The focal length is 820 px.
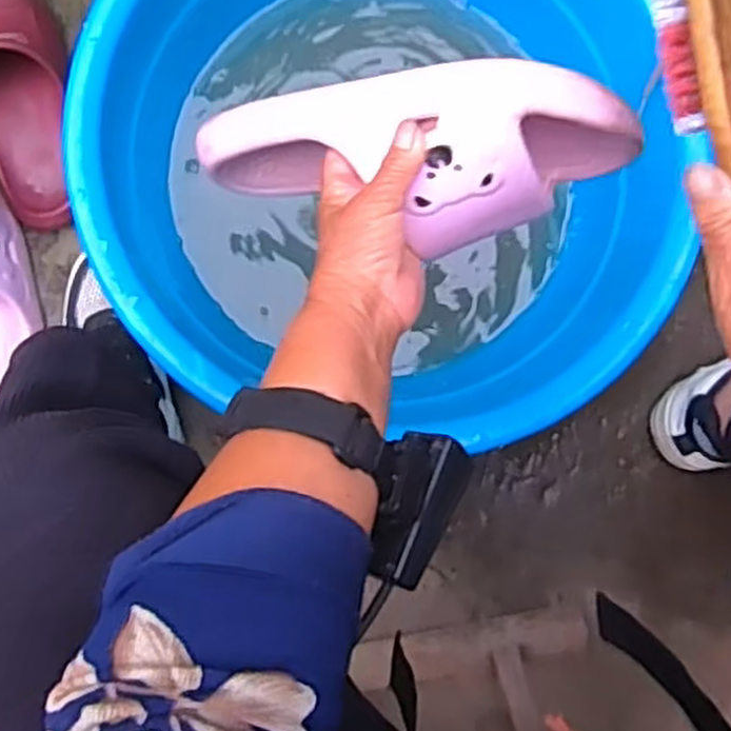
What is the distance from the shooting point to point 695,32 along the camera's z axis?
0.34 metres

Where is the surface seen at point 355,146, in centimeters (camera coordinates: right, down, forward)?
(-0.5, -11.8, 43.6)

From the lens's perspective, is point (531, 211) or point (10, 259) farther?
point (10, 259)

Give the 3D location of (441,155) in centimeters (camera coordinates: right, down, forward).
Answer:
(3.9, -10.7, 41.6)

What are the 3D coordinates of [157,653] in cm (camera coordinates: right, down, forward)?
(-7.0, 9.6, 28.2)

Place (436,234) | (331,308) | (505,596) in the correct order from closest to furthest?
1. (331,308)
2. (436,234)
3. (505,596)

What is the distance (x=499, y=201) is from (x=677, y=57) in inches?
4.36

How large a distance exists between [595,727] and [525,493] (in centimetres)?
19.8

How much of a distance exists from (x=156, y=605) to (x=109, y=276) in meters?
0.32

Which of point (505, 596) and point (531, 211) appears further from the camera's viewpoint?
point (505, 596)

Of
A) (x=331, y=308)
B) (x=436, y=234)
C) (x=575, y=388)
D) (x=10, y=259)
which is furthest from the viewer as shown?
(x=10, y=259)

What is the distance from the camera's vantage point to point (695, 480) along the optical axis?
0.76m

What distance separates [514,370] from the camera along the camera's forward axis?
64.0 centimetres

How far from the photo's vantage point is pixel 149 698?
0.27 m

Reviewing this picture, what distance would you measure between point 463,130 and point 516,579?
1.558 feet

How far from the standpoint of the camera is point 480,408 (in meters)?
0.62

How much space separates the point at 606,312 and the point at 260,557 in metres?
0.40

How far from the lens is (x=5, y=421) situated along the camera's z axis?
14.26 inches

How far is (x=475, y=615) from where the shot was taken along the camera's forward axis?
29.60 inches

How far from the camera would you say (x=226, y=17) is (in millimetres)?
674

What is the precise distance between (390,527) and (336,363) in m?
0.07

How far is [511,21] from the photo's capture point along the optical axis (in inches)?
28.32
